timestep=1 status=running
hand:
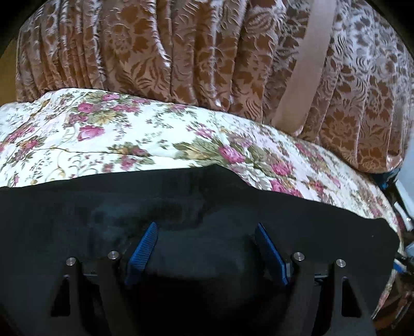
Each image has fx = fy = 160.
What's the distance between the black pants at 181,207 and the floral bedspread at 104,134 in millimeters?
around 199mm

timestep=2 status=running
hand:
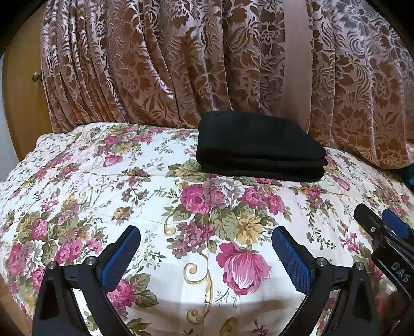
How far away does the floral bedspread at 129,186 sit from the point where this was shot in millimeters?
around 264mm

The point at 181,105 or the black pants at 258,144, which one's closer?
the black pants at 258,144

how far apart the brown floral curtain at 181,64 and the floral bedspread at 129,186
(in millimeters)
around 366mm

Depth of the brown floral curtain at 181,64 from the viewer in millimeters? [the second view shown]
around 368mm

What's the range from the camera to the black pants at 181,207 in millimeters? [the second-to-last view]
around 131mm

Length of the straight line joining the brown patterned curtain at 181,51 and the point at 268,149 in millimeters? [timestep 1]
around 331mm

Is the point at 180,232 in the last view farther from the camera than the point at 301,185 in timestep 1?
no

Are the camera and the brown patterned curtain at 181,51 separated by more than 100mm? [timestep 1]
yes

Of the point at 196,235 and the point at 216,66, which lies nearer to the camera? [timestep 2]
the point at 196,235

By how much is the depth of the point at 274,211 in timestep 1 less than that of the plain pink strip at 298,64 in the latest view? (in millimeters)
151mm

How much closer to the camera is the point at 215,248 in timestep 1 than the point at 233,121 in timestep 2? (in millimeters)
249mm

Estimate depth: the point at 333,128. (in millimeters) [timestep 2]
around 470mm

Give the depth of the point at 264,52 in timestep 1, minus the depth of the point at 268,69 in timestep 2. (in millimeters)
-104mm

